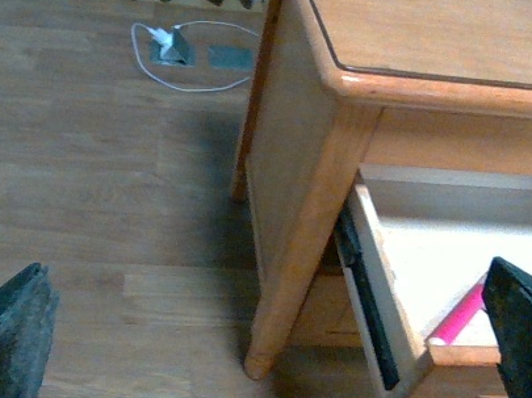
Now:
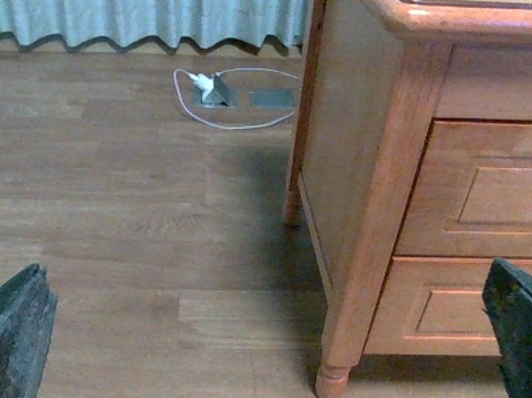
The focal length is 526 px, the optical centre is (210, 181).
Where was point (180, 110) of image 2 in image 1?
[136, 67]
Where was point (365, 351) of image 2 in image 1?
[289, 342]
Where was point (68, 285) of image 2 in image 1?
[17, 256]
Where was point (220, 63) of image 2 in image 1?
[181, 13]
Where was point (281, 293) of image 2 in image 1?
[222, 270]
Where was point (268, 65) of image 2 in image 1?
[230, 18]
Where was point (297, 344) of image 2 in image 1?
[233, 322]
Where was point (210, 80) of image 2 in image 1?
[169, 35]
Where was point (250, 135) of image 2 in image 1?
[205, 99]
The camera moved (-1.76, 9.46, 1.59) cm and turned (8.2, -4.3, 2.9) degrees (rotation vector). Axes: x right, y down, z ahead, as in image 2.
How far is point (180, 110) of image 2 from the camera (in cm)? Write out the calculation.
Match in image 1: (136, 67)
Lens distortion: small
With the camera's turn undone = (136, 67) rotated by (-8.2, 4.3, -2.9) degrees = (173, 147)
Shift in y = 147 - 110 = 37 px
Pixels from centre = 147 - 181 = -34 px
Depth = (focal length × move down - pixels from centre × move ahead) / shift = (526 × 9.46 - (-34) × 1.59) / 37 = (4975.96 - (-54.06)) / 37 = 5030.02 / 37 = 135.9 cm
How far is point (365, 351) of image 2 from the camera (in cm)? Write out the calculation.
Match in image 1: (289, 342)
Lens distortion: small
With the camera's turn undone = (289, 342) rotated by (-8.2, 4.3, -2.9) degrees = (346, 426)
Shift in y = 426 - 351 = 75 px
Pixels from centre = 426 - 181 = 245 px
Depth = (focal length × move down - pixels from centre × move ahead) / shift = (526 × 9.46 - 245 × 1.59) / 75 = (4975.96 - 389.55) / 75 = 4586.41 / 75 = 61.2 cm
